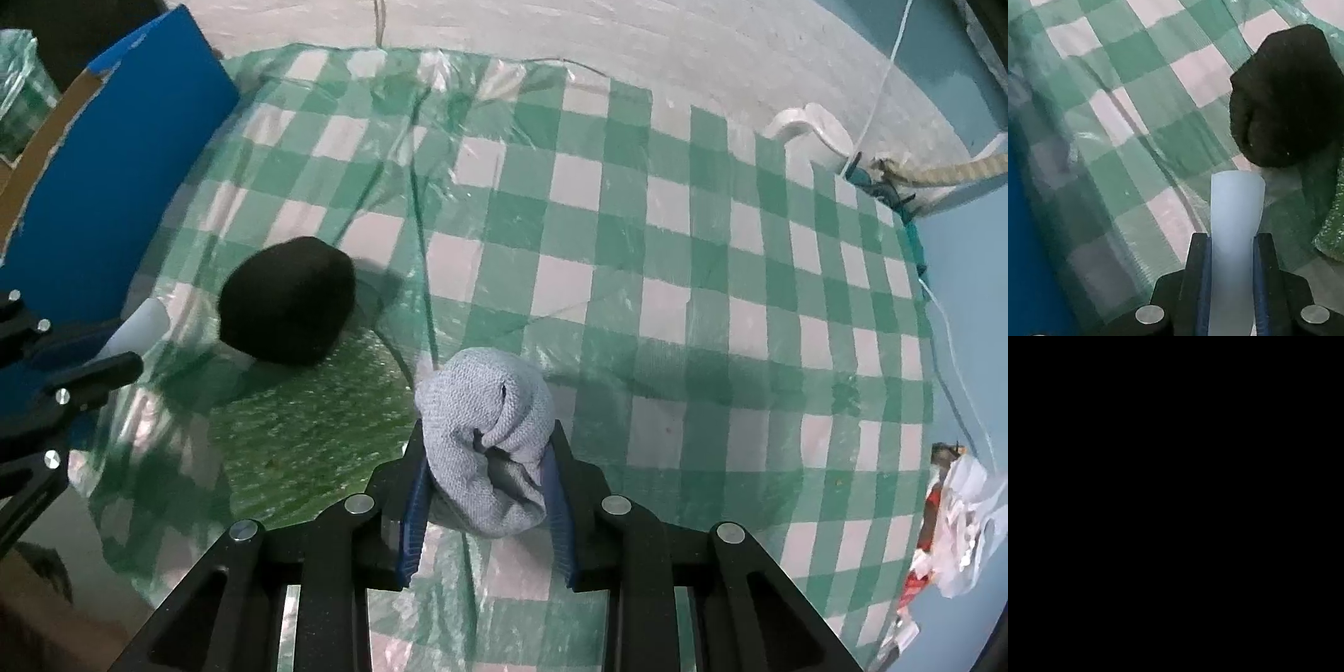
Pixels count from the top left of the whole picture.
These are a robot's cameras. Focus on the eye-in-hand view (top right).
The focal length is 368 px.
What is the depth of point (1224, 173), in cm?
12.7
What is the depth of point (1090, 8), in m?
0.225
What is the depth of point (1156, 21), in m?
0.221
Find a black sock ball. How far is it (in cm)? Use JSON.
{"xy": [1289, 99], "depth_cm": 15.3}
